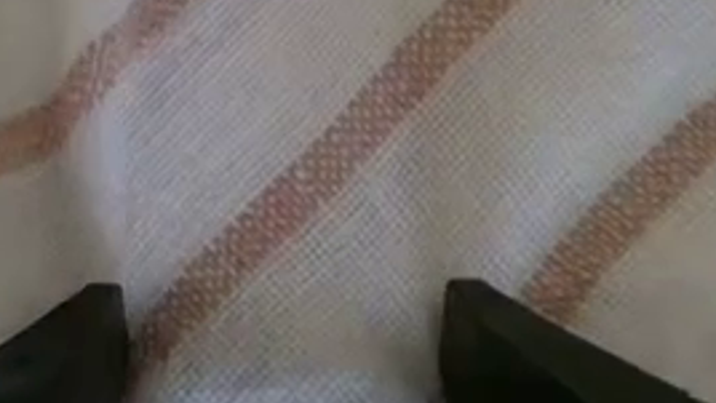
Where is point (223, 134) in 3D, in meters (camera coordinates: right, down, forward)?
(-0.017, -0.008, 0.105)

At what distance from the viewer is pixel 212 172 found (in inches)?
4.11

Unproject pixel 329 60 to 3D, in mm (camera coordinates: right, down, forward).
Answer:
(-4, -18, 108)

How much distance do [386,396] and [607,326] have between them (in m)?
0.028

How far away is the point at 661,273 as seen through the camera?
0.111 metres

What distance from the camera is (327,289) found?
0.343 feet

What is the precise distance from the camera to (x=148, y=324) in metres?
0.102

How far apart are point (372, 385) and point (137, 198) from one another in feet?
0.117

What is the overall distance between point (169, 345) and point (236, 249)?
1.4 centimetres

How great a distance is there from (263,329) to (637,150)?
0.051 metres

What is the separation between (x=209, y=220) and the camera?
0.104 metres

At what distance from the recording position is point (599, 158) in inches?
4.39

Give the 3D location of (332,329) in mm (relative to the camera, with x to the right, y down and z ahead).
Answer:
(-3, 15, 104)

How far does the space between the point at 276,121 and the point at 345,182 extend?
0.011 m

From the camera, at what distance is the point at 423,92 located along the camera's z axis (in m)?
0.109

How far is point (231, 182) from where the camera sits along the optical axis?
104mm

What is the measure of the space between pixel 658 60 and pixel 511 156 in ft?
0.073

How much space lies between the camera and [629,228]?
111 mm
